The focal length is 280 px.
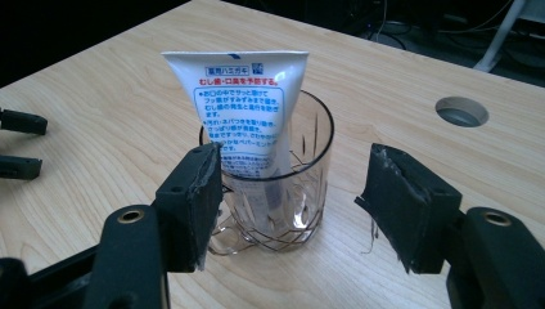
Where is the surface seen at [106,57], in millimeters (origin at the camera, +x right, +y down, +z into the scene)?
(-273, -159, 457)

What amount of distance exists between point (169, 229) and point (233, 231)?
0.534ft

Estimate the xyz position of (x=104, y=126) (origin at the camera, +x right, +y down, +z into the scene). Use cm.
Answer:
(-20.3, -3.3, 33.8)

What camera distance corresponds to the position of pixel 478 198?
0.225 metres

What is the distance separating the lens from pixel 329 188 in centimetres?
24.6

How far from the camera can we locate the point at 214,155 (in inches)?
3.69

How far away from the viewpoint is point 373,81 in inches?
13.47

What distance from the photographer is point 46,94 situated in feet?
1.314

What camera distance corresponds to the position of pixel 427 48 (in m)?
1.517

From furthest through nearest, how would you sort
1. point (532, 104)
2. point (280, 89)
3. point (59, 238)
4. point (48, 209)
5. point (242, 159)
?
1. point (532, 104)
2. point (48, 209)
3. point (59, 238)
4. point (242, 159)
5. point (280, 89)

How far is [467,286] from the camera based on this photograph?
64mm

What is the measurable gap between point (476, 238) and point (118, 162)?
0.313 metres

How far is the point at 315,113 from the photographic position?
0.180m

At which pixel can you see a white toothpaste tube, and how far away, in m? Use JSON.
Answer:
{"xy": [241, 116], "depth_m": 0.127}

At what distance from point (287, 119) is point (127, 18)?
26.99 inches

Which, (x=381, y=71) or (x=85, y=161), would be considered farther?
(x=381, y=71)

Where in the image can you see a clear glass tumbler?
(274,219)

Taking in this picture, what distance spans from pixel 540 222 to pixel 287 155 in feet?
0.687

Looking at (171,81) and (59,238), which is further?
(171,81)
